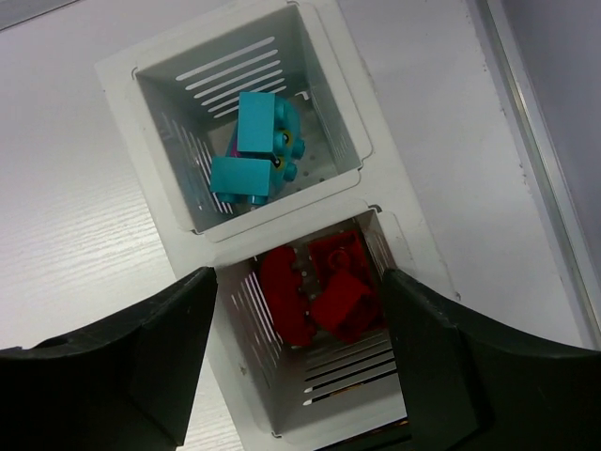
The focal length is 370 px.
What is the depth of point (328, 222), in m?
0.151
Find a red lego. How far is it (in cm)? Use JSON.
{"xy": [280, 281], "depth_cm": 22.5}
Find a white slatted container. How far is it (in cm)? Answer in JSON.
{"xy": [172, 86], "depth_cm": 17.8}
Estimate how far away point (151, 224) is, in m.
0.287
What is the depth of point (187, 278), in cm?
13.1
